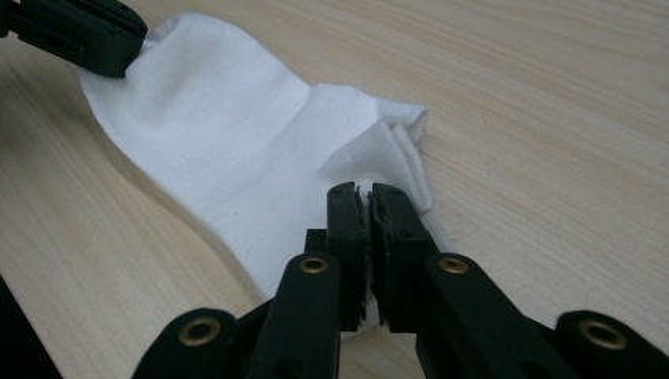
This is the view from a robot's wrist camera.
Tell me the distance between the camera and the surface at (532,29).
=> The camera is 17.9 centimeters from the surface at (532,29).
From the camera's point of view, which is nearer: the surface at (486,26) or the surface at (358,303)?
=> The surface at (358,303) is closest.
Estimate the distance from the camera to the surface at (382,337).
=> It's 11.2 centimeters away.
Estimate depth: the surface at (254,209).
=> The surface at (254,209) sits about 12.2 centimeters away.
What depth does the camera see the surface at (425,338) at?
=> The camera is 7.0 centimeters from the surface at (425,338).
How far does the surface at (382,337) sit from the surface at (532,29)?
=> About 17.3 centimeters.
